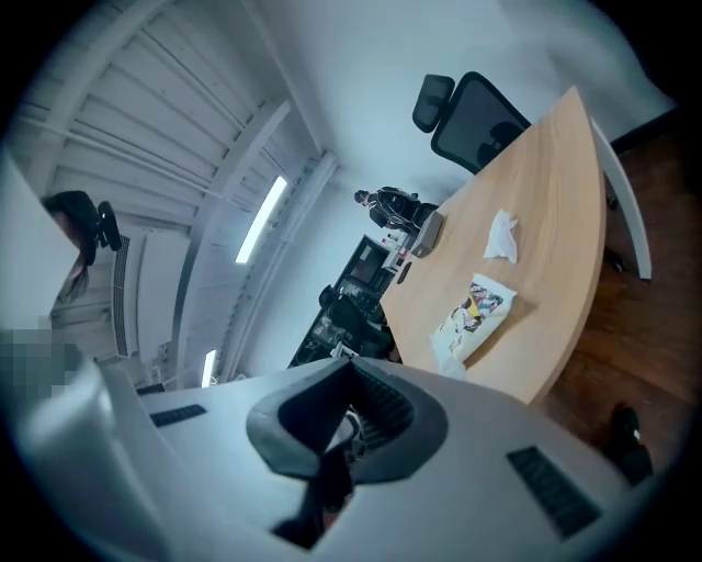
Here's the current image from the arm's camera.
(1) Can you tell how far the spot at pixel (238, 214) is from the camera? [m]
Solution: 2.10 metres.
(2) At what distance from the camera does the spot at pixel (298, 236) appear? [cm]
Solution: 329 centimetres.
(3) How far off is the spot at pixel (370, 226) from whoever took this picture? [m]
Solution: 3.14 metres.
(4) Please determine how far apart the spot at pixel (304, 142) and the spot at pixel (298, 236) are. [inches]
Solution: 70 inches.
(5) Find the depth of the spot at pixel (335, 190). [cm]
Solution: 311 centimetres.
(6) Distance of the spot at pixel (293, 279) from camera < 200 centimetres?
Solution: No.
